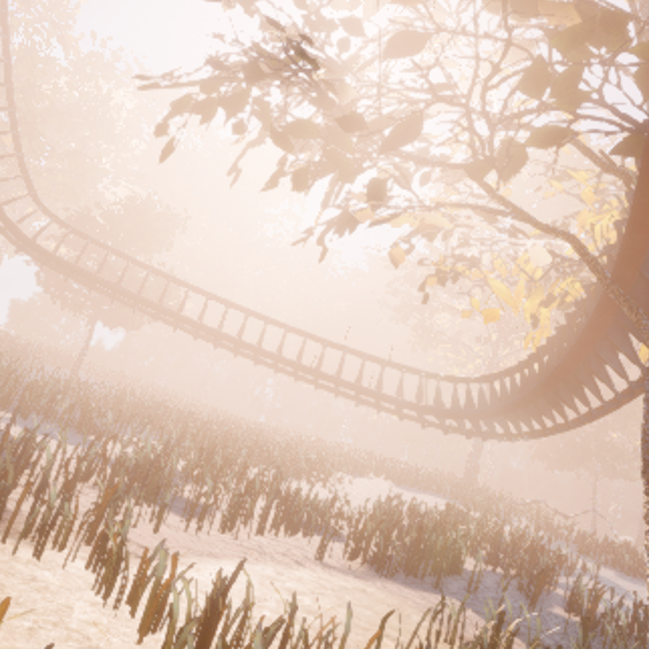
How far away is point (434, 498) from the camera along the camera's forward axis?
35.6m

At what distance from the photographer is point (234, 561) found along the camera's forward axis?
502 inches

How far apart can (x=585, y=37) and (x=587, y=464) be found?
175ft

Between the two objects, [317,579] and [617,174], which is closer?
[617,174]

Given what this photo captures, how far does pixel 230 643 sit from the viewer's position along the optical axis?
343 inches

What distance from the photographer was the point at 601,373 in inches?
509

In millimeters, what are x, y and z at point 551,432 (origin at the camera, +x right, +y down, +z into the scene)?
(6540, 3059, 18067)

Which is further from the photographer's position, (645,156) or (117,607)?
(117,607)

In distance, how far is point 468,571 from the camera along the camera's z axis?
1859cm

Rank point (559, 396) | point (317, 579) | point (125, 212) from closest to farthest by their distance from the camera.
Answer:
point (317, 579), point (559, 396), point (125, 212)

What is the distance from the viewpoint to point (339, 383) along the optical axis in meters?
26.2

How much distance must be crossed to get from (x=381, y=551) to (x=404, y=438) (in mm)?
56035

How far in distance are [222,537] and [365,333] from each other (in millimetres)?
65007

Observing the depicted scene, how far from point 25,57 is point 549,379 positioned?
41271 mm

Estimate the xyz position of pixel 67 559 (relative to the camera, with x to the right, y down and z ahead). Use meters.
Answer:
(-3.73, 3.44, 9.99)

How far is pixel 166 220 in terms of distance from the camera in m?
39.1

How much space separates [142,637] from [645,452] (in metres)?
6.88

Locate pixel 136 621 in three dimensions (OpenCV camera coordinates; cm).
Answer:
(-246, 395, 898)

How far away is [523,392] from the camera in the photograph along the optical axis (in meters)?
18.3

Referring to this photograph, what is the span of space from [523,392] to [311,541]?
7.27 meters

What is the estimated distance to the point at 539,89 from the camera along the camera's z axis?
6.97 metres

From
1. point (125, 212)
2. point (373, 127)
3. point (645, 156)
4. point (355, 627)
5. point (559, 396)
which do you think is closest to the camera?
point (645, 156)

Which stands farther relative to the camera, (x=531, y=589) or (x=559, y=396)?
(x=531, y=589)
